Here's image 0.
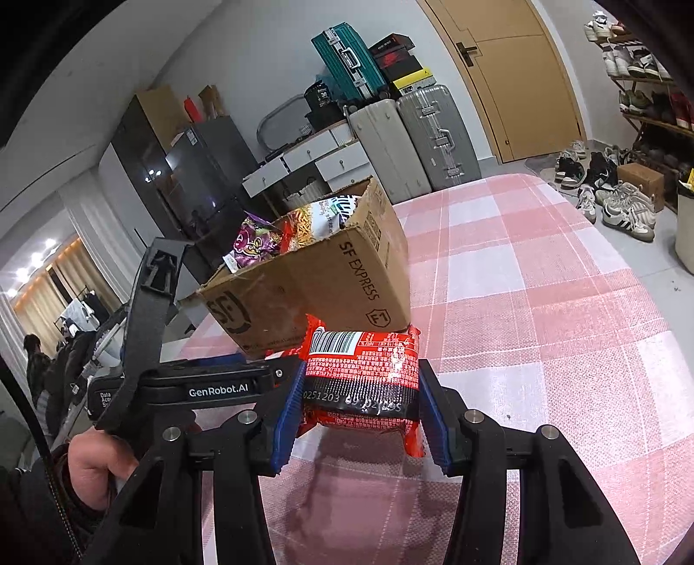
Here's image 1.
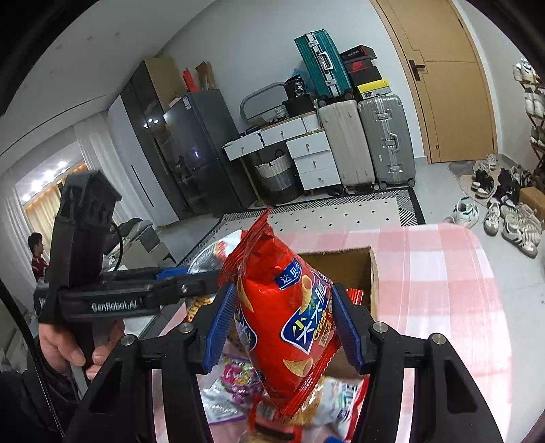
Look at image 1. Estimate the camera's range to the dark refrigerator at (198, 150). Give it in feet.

7.3

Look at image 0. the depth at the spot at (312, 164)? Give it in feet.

7.2

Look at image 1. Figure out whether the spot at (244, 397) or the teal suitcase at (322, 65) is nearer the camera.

spot at (244, 397)

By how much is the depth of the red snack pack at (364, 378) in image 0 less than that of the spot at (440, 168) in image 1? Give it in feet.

5.3

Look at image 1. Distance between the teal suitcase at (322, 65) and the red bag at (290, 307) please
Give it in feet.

7.0

